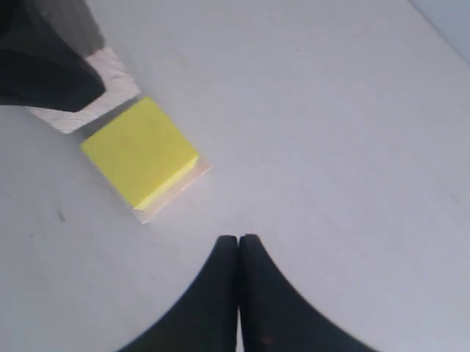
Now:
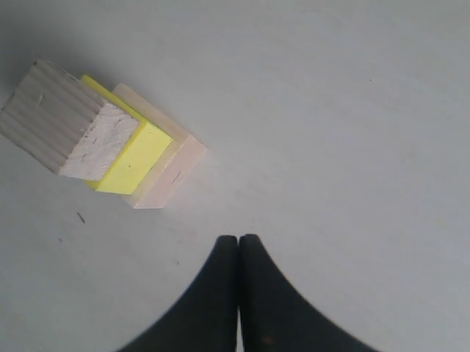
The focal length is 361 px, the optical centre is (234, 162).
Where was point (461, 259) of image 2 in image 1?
[398, 309]
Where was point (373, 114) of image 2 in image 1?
[353, 174]
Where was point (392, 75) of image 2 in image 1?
[373, 146]
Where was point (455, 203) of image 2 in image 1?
[402, 262]
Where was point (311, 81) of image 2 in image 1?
[309, 134]
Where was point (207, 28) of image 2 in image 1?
[227, 61]
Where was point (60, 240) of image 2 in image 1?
[34, 234]
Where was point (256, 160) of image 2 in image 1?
[249, 193]
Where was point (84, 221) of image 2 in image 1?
[62, 219]
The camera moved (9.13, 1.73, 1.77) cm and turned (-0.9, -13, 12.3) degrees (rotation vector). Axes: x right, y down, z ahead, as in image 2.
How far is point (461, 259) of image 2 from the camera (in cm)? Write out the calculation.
Match in image 1: (398, 309)
Lens distortion: small
With the camera's turn undone = (398, 309) rotated by (0.9, 13, -12.3) degrees = (542, 271)
Parallax in x = 542 - 461 = 81 px
Pixels from centre = 542 - 234 = 308 px
Depth = (focal length · move right - pixels from centre · move ahead) / parallax = (361 · 9.13 - 308 · 1.77) / 81 = (3295.93 - 545.16) / 81 = 2750.77 / 81 = 34.0 cm
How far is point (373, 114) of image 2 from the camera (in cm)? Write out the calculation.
Match in image 1: (353, 174)
Lens distortion: small
With the camera's turn undone = (353, 174) rotated by (0.9, 13, -12.3) degrees = (452, 131)
Parallax in x = 452 - 373 = 79 px
Pixels from centre = 452 - 234 = 218 px
Depth = (focal length · move right - pixels from centre · move ahead) / parallax = (361 · 9.13 - 218 · 1.77) / 79 = (3295.93 - 385.86) / 79 = 2910.07 / 79 = 36.8 cm
